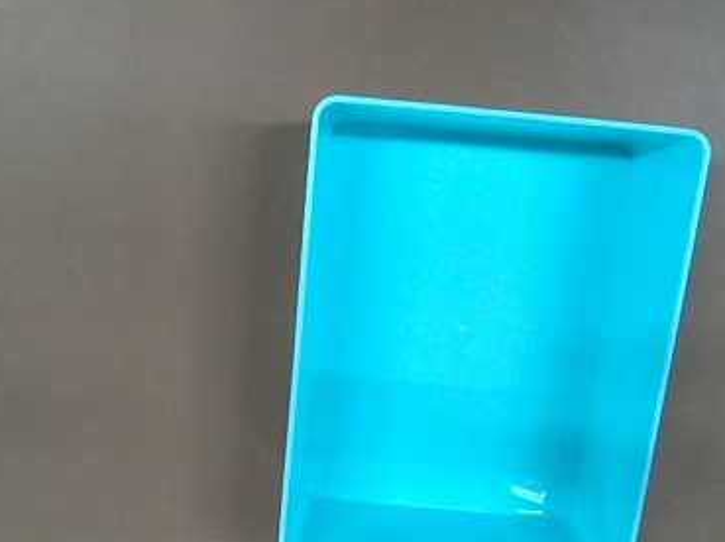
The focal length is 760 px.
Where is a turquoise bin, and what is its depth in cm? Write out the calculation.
Position in the image: (494, 271)
Edge pixels: (298, 334), (668, 365)
Size in pixels = sqrt((668 - 298)^2 + (365 - 334)^2) = 371 px
True size ≈ 24.3 cm
Depth = focal length * true size / size in pixels = 760 * 24.3 / 371 = 49.8 cm
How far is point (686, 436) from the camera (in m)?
0.566
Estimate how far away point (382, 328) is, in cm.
55.2
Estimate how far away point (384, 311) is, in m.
0.549
